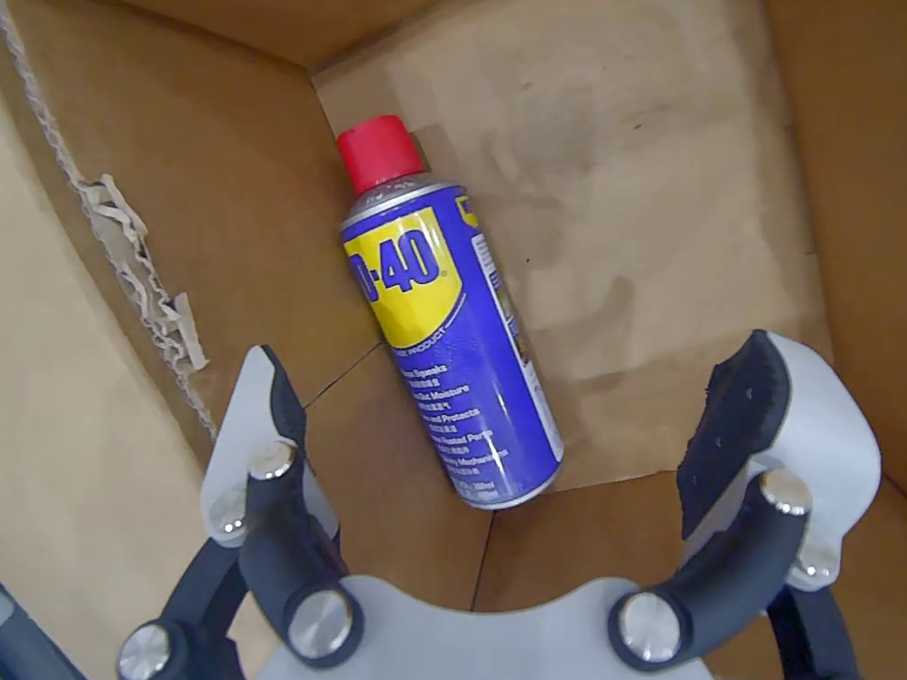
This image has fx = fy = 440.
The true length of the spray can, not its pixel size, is 0.191 m.
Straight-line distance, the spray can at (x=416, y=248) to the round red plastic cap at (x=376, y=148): 0.050 m.
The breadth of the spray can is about 0.060 m.
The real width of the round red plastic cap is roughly 0.031 m.
